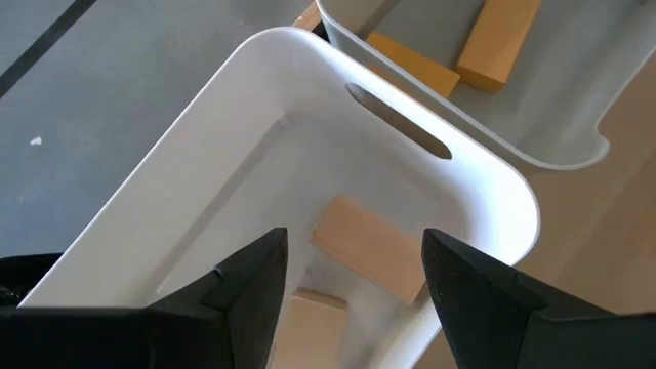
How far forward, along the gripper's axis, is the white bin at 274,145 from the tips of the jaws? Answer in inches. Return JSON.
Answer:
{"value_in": 4.4}
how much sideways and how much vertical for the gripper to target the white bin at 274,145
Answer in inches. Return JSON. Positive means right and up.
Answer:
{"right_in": -1.8, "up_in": 0.3}
